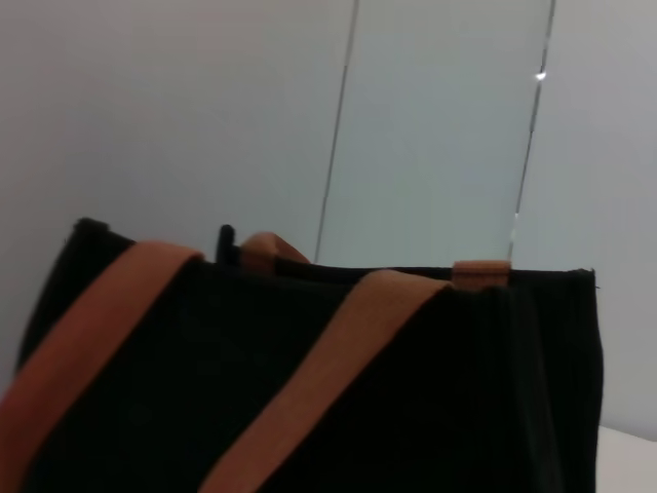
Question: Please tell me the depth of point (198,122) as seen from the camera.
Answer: 18.7 in.

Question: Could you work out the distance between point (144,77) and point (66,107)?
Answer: 2.3 in.

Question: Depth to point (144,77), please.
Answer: 17.2 in.

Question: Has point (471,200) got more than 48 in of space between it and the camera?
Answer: No.

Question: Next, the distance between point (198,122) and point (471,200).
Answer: 17.3 in.

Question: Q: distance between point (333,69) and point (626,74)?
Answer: 18.3 in.

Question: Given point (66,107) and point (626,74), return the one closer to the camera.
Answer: Point (66,107).

